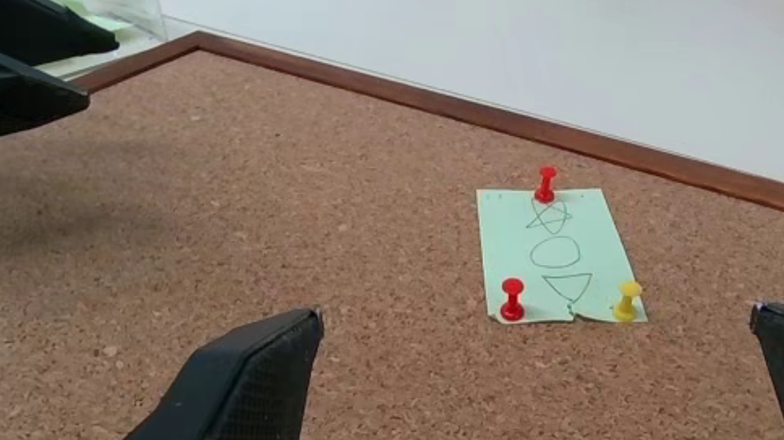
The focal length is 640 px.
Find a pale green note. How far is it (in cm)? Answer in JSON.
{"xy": [564, 246], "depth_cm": 22.5}
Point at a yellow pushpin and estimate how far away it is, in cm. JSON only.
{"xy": [624, 311], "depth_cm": 19.8}
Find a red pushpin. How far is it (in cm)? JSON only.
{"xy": [512, 311], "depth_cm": 19.7}
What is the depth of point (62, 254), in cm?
21.5
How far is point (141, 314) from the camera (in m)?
0.194
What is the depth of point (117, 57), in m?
0.361
